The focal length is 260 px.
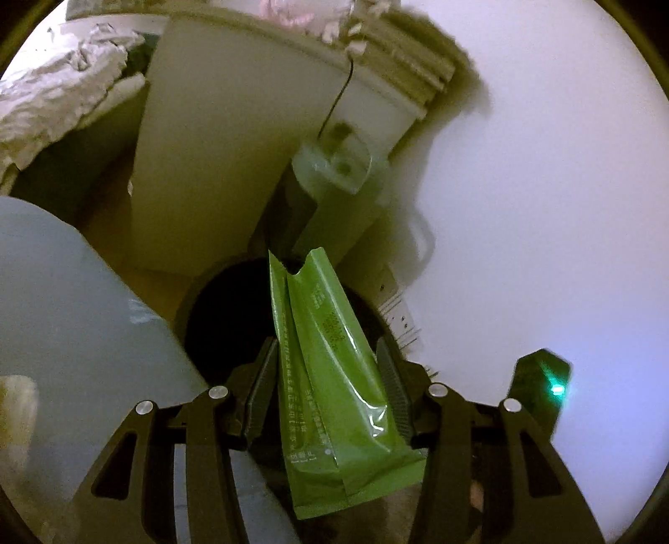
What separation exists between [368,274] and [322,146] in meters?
0.317

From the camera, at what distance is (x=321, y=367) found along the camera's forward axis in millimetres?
115

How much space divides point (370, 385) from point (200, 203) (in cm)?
58.4

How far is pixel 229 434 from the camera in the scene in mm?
60

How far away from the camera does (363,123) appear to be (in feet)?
1.562

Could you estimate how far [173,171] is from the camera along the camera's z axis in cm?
45.4

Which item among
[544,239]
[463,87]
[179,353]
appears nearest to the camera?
[179,353]

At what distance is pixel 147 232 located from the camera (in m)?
0.555

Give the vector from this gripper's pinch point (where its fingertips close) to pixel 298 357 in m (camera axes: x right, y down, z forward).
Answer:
(-0.014, 0.002, -0.012)

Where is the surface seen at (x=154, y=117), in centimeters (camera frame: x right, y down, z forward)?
(-34.2, -31.9, 34.4)

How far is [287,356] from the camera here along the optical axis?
114mm

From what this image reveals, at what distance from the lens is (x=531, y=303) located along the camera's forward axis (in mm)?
304

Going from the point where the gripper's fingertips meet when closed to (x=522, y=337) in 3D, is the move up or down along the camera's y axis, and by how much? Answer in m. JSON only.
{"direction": "down", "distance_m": 0.054}

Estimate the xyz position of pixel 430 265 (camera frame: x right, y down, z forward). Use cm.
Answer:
(19.9, -2.7, 47.8)

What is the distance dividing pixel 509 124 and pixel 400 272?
39.8 cm

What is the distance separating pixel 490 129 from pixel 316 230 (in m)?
0.410

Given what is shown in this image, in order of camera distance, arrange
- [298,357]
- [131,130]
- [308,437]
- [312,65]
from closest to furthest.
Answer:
[308,437], [298,357], [312,65], [131,130]

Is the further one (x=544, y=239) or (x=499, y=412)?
(x=544, y=239)

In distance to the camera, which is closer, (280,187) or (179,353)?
(179,353)

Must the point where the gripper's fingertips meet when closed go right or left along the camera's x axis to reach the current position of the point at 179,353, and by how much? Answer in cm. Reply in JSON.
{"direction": "left", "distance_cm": 9.7}

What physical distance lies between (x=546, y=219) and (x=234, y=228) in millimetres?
673

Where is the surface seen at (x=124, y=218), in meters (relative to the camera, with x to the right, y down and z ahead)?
(-0.733, -0.221, 0.691)

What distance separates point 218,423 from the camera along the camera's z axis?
62mm

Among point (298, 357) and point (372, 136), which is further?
point (372, 136)

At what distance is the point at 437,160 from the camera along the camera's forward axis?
1.602ft

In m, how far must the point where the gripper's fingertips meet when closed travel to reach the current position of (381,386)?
0.039
